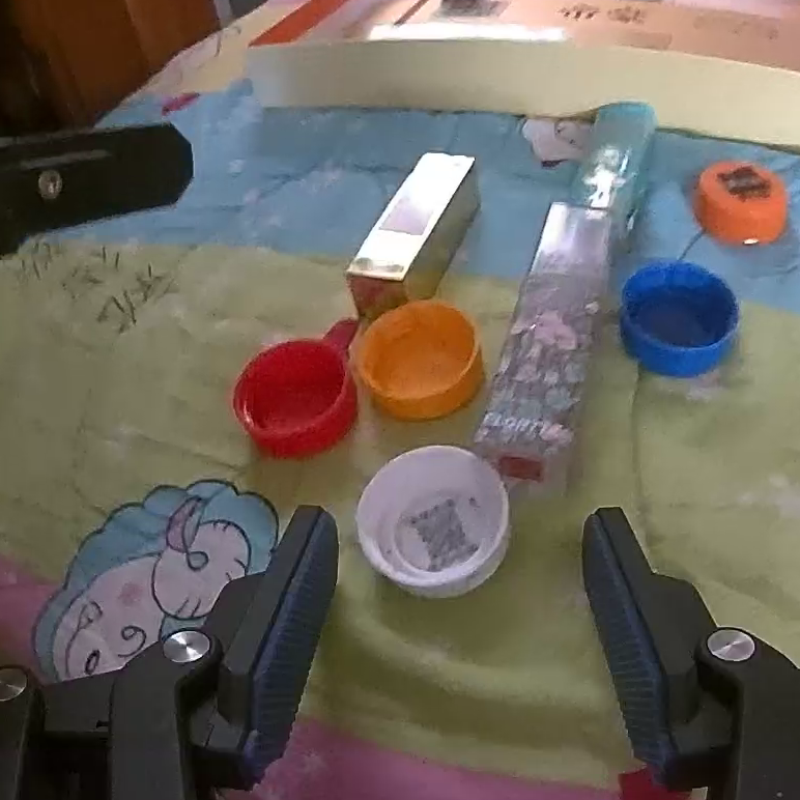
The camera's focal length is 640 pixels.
Is the 11 millimeters opening of the gripper too small for the gold box at pixel (416, 233)?
(A) Yes
(B) No
=> (A)
The gold box at pixel (416, 233) stays where it is. Does the shallow orange-rimmed cardboard tray at pixel (581, 78) need to be moved left or right to reach it?
(A) right
(B) left
=> (B)
Should the shallow orange-rimmed cardboard tray at pixel (581, 78) go down or up in the frame in order to reach the gold box at pixel (416, 233)?
(A) up
(B) down
=> (B)
